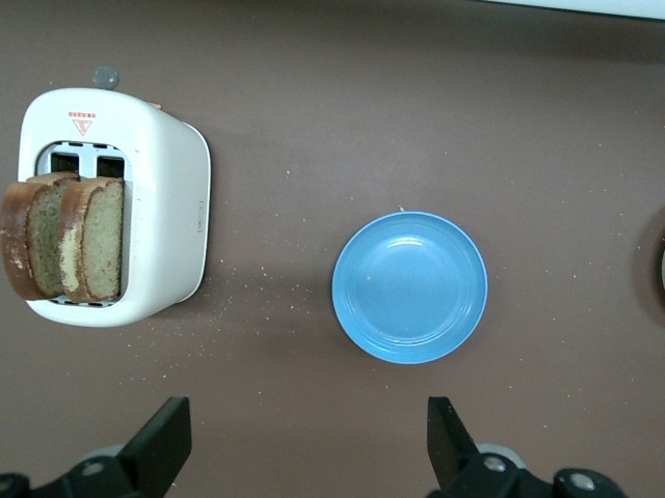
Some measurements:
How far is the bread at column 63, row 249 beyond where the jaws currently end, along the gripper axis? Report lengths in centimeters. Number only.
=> 14.3
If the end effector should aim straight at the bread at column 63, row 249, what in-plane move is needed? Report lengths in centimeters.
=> left by 19.6, then up by 5.3
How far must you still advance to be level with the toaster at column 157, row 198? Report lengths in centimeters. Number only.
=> 21.7
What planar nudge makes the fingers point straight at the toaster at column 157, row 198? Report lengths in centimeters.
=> left by 15.6, then up by 9.5
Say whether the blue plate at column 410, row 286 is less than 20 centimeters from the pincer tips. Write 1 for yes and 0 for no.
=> 0
